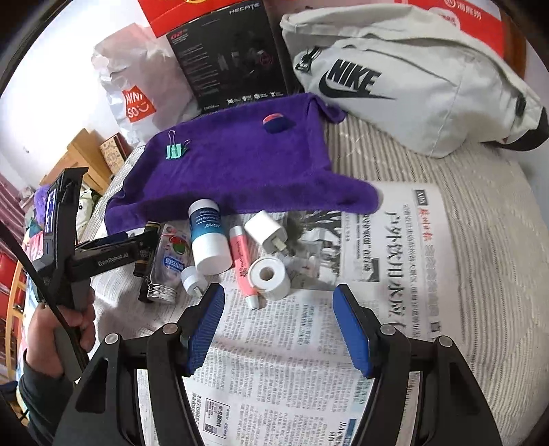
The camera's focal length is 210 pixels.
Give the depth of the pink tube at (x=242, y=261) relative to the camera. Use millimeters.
194 millimeters.
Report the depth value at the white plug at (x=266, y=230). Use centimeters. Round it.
19 centimeters.
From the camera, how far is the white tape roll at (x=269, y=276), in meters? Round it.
0.17 meters.
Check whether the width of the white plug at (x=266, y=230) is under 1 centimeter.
No.
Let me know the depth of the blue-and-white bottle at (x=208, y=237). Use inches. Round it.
7 inches.
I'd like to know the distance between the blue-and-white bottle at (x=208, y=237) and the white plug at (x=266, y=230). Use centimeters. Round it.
6 centimeters.
